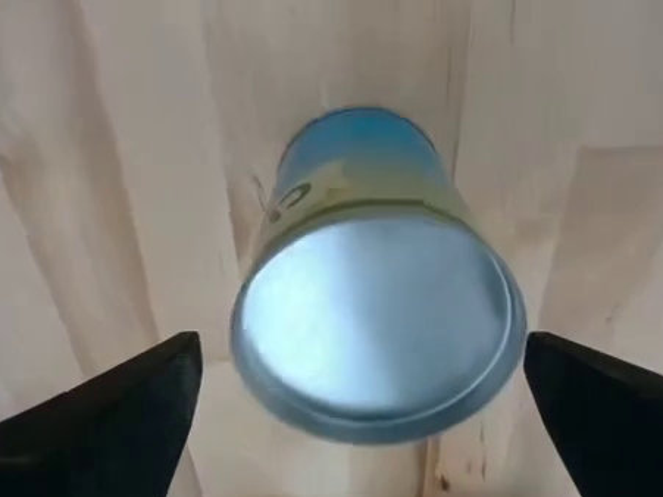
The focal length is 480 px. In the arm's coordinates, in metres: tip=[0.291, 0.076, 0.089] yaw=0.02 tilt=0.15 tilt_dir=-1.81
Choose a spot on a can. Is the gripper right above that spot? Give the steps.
Can: at (365, 318)
Spot straight below the gripper: (372, 333)
Offset right in the image: about -0.002 m
Offset up in the image: about 0.005 m
Image right, in the arm's axes = (cos(yaw), sin(yaw)) = (cos(0.02), sin(0.02)) = (1.000, 0.020)
Image up, in the arm's axes = (-sin(yaw), cos(yaw)) = (-0.020, 1.000)
Move = offset right * image right + offset up * image up = -0.002 * (1.000, 0.020) + 0.005 * (-0.020, 1.000) = (-0.002, 0.005) m
New position = tip + move = (0.291, 0.076) + (-0.002, 0.005) = (0.289, 0.081) m
Length of the move = sqrt((-0.002)^2 + 0.005^2) = 0.005 m
Lined up (within 0.02 m)? 0.005 < 0.02, so yes
